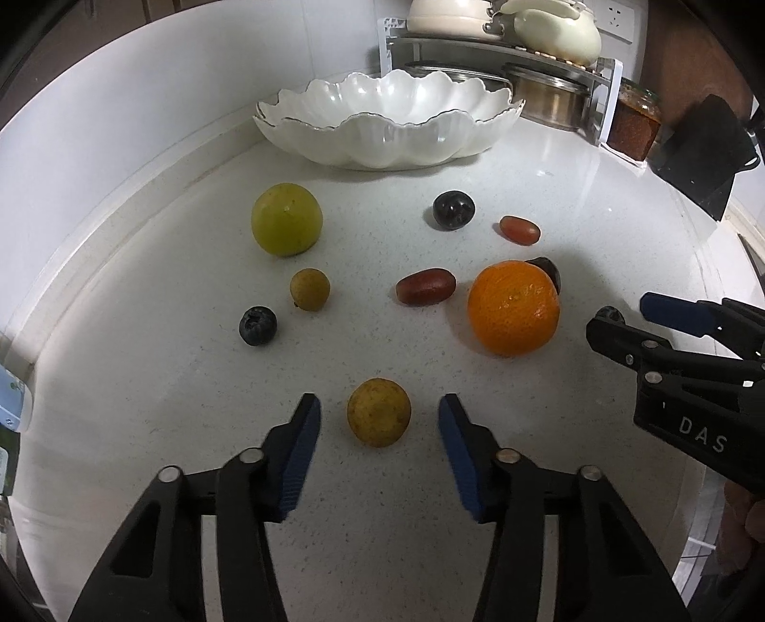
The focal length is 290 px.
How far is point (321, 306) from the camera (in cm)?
15.6
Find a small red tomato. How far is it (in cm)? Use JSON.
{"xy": [520, 230], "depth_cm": 17.4}
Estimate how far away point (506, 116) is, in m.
0.18
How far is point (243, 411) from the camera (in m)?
0.13
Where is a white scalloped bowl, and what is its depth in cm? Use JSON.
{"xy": [387, 139], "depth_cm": 18.0}
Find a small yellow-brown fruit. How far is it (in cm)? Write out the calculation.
Pixel: (379, 412)
Edges: (356, 438), (401, 386)
Size in pixels = sqrt((401 - 356)^2 + (438 - 386)^2) = 69 px
True size ≈ 2.7 cm
Depth = focal length * true size / size in pixels = 290 * 2.7 / 69 = 11.3 cm
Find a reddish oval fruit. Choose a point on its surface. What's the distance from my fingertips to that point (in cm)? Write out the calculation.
Where the fingertips would meet: pixel (378, 400), depth ≈ 13.1 cm
Reddish oval fruit: pixel (426, 286), depth ≈ 14.9 cm
Forward = object depth - fingertip depth = 14.9 - 13.1 = 1.8 cm
Right of the fingertips ≈ 2.4 cm
Down from the fingertips ≈ -5.4 cm
Straight-line distance = sqrt(forward^2 + right^2 + down^2) = sqrt(1.8^2 + 2.4^2 + (-5.4)^2) = 6.2 cm
